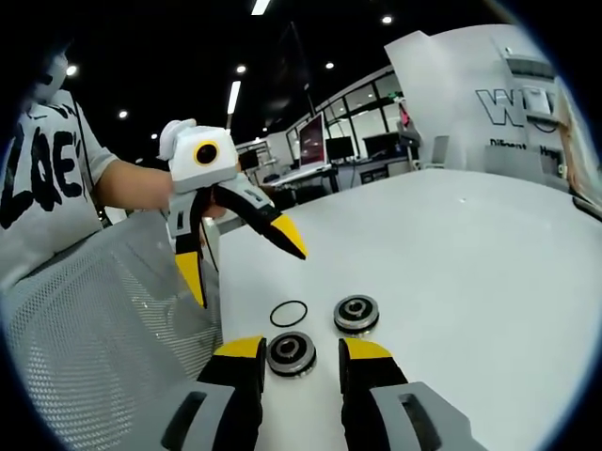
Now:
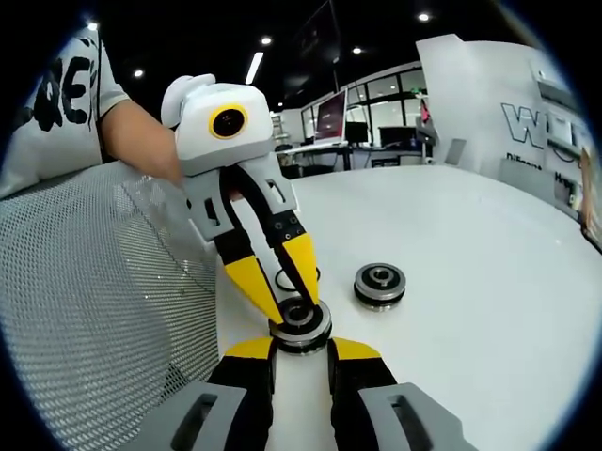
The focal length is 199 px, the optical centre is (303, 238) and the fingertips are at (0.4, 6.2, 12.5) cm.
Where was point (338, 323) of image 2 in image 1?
[321, 352]
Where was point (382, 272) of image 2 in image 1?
[356, 304]
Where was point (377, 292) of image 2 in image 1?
[354, 323]
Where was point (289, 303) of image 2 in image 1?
[280, 339]
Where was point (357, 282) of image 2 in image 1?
[336, 317]
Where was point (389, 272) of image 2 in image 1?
[363, 303]
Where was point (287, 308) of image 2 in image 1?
[278, 343]
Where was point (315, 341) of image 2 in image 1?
[301, 368]
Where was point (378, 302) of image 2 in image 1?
[356, 330]
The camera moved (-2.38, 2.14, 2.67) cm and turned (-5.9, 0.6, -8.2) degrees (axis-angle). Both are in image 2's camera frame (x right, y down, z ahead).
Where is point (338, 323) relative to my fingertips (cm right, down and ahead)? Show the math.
In image 1: (321, 352)
Lens distortion: large, but it mostly cancels out here
Corrected for the turn = (321, 352) rotated by (5.9, -0.6, 8.2) degrees = (304, 327)
Shift in x = 304 − 338 = -34 px
Pixels from centre = 304 − 303 = 1 px
Depth = (focal length × move right − pixels from centre × move ahead) ÷ shift = (199 × (-2.38) − 1 × 2.67) ÷ (-34) = (-473.62 − 2.67) ÷ (-34) = -476.29 ÷ (-34) = 14.0 cm
Right of the camera ≈ 2.7 cm
Down from the camera ≈ 6.5 cm
Offset = (right, down, depth) − fingertips = (2.7, 6.5, 14.0) − (0.4, 6.2, 12.5) = (2.3, 0.3, 1.5) cm
Between the fingers? maybe
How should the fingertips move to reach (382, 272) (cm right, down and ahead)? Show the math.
In image 1: (356, 304)
Lens distortion: small
Corrected for the turn = (356, 304) rotated by (5.9, -0.6, 8.2) degrees = (344, 288)
Shift in x = 344 − 382 = -38 px
Pixels from centre = 344 − 303 = 41 px
Depth = (focal length × move right − pixels from centre × move ahead) ÷ shift = (199 × (-2.38) − 41 × 2.67) ÷ (-38) = (-473.62 − 109.47) ÷ (-38) = -583.09 ÷ (-38) = 15.3 cm
Right of the camera ≈ 6.5 cm
Down from the camera ≈ 2.8 cm
Offset = (right, down, depth) − fingertips = (6.5, 2.8, 15.3) − (0.4, 6.2, 12.5) = (6.1, -3.4, 2.8) cm
Between the fingers? no
